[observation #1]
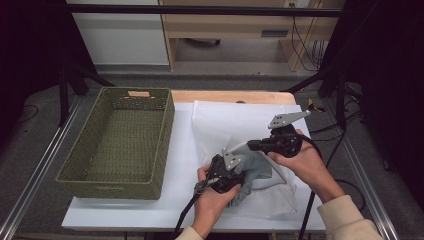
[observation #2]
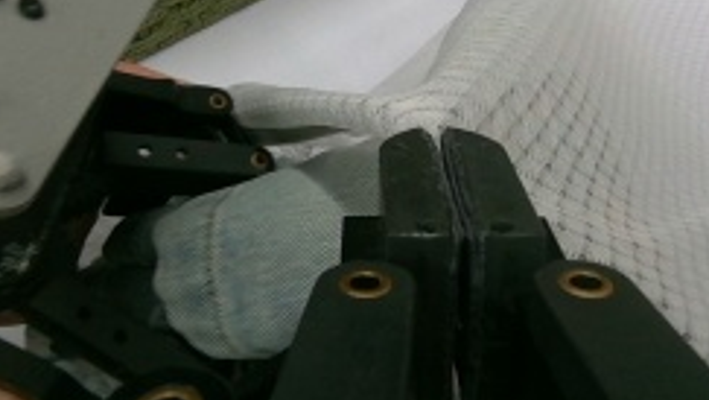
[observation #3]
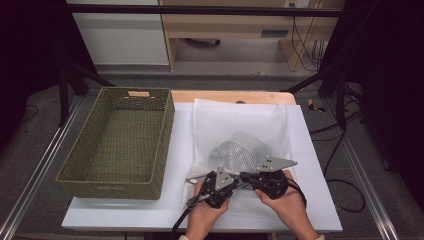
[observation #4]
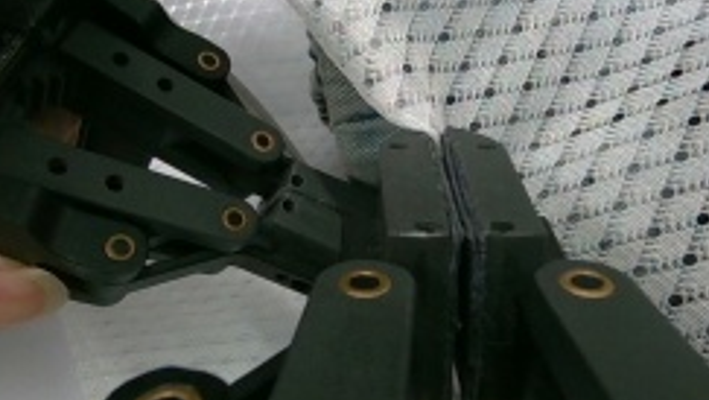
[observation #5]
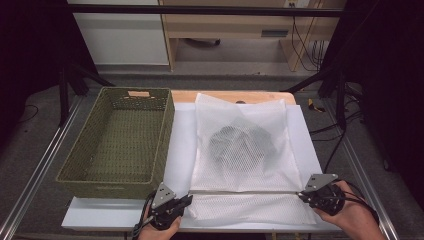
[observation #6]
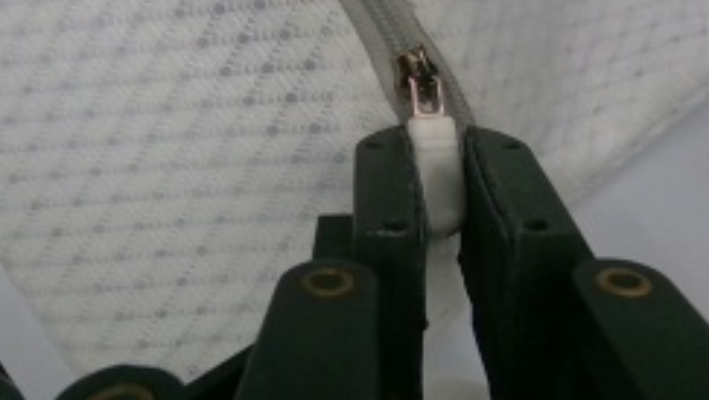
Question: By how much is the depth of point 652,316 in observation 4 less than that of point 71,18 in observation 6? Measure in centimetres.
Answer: 5.7 cm

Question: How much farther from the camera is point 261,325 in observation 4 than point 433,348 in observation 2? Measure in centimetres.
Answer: 11.0 cm

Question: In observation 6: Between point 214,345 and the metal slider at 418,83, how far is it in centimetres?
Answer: 6.8 cm

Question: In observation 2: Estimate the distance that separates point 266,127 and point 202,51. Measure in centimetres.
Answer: 19.7 cm

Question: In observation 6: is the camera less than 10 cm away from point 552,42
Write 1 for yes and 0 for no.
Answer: 0

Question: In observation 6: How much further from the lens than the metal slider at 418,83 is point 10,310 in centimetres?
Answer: 2.8 cm

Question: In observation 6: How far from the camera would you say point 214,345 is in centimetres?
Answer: 13.0 cm

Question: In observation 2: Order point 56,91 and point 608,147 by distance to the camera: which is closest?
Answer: point 56,91

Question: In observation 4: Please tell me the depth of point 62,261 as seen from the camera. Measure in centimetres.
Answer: 9.2 cm

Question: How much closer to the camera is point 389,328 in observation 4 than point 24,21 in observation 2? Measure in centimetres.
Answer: 3.0 cm

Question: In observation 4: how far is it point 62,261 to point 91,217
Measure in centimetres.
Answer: 0.7 cm

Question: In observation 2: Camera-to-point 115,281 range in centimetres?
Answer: 16.5 cm

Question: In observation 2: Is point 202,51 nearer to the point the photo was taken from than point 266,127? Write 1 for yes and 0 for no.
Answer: 0

